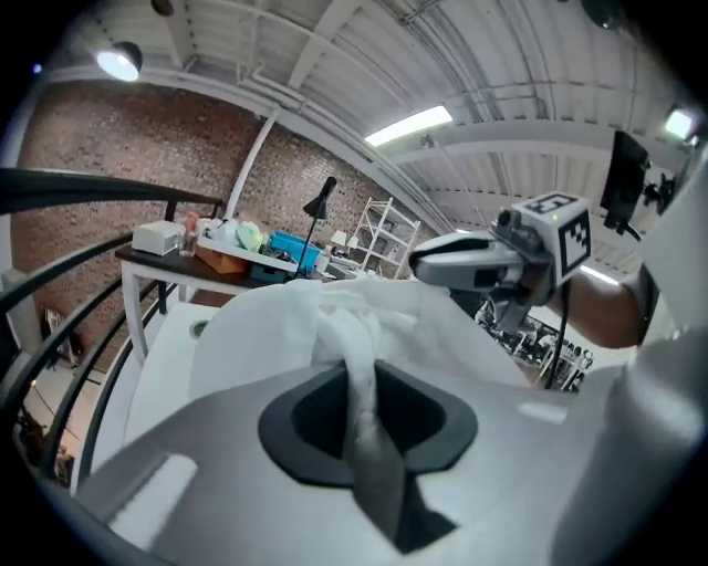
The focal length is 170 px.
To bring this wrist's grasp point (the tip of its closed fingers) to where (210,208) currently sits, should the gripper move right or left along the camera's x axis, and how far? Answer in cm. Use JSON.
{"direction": "left", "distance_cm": 214.2}

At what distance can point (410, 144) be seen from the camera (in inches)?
83.54

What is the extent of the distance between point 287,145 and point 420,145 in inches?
79.19

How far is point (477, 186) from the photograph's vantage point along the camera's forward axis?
255.4cm

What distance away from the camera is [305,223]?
105.92 inches

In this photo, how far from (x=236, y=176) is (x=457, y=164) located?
11.419 ft

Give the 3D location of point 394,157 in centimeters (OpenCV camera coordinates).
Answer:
(58.4, -204.6, 237.7)

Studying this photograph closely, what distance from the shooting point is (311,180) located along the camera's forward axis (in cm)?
246.7

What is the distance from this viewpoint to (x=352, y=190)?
2.90 m

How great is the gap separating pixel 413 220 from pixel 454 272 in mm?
4314

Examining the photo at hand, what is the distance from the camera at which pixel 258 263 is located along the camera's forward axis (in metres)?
0.59

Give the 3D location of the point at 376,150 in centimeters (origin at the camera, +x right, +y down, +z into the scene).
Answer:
(28.3, -209.2, 228.8)

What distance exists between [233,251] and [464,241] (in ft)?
2.10

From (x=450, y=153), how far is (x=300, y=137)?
223.6 centimetres

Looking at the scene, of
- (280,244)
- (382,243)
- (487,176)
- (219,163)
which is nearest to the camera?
(280,244)

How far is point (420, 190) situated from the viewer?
3031 mm

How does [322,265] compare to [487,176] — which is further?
[487,176]

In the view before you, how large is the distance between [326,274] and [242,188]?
2.17m

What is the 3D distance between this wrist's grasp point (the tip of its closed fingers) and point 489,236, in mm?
185

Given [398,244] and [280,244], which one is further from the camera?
[398,244]

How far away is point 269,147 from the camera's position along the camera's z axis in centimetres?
193.7

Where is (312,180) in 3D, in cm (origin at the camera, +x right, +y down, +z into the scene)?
(-76.6, -165.9, 247.6)

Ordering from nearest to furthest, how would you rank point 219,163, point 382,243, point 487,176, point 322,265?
point 322,265
point 219,163
point 487,176
point 382,243

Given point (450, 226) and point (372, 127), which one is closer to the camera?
point (372, 127)

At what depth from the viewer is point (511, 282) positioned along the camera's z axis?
5.00 inches

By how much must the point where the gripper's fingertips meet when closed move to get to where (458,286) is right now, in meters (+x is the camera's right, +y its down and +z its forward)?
(0.085, -0.048, 0.034)
